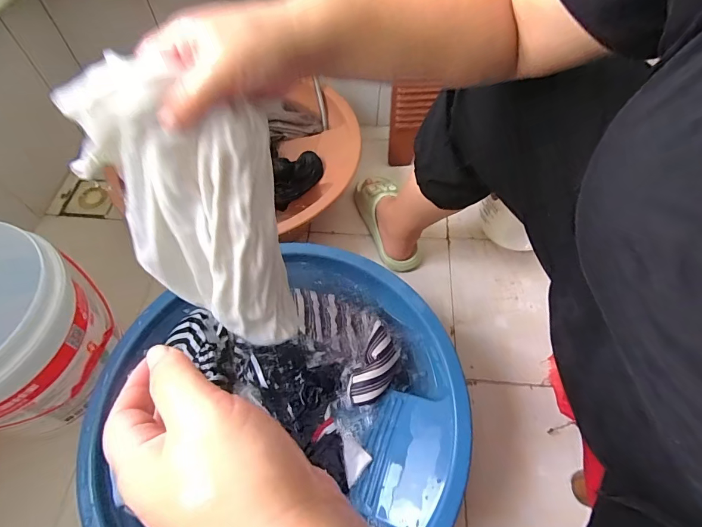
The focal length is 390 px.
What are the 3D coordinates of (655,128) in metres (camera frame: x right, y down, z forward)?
(0.146, -0.065, 0.186)

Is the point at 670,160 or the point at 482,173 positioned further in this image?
the point at 482,173

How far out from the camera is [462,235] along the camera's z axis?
843 mm

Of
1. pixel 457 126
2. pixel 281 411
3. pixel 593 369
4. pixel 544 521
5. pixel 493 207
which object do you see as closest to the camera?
pixel 593 369

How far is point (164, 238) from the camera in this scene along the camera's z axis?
1.267 feet

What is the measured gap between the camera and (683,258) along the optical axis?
166mm

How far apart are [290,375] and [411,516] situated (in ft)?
0.758

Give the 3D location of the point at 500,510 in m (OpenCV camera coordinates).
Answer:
(0.231, 0.382, 0.601)

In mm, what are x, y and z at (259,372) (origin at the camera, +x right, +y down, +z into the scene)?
(-131, 156, 557)

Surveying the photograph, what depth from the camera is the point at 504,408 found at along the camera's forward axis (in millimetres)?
649

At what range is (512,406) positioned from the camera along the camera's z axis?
0.650 m

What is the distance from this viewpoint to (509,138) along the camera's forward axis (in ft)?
1.505

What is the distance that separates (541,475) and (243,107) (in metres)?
0.669

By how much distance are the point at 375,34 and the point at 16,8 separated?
0.850m

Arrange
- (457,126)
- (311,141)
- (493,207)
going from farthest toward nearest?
(311,141)
(493,207)
(457,126)

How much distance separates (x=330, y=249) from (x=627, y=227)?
0.472 metres

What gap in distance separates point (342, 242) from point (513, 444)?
0.486 metres

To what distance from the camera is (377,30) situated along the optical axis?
0.270 metres

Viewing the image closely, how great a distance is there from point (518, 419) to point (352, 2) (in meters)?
0.637

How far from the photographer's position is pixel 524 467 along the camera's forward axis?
617 millimetres

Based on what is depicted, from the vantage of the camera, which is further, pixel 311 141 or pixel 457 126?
pixel 311 141

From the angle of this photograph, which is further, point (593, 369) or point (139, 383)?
point (593, 369)

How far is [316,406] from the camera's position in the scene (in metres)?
0.535
